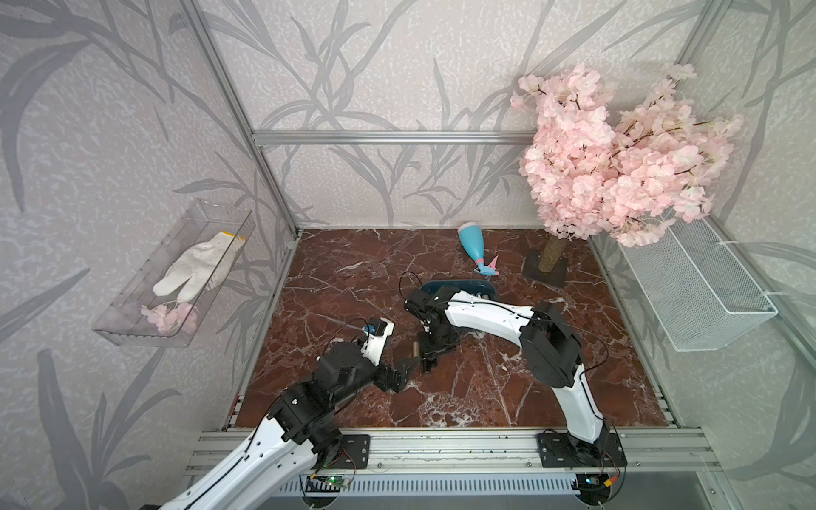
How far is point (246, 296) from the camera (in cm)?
97.1
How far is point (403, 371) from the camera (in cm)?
64.1
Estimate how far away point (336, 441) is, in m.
0.66
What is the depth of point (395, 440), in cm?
77.7
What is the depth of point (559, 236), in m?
0.89
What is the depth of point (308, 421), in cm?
51.6
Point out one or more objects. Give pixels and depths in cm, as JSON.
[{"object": "aluminium front rail", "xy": [469, 452], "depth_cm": 76.2}]
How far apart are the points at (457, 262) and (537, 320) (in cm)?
58.0
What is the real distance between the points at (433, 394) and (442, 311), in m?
0.32
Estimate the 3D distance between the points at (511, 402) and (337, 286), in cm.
64.7
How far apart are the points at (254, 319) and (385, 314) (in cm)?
42.5
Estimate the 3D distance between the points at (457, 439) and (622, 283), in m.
0.78
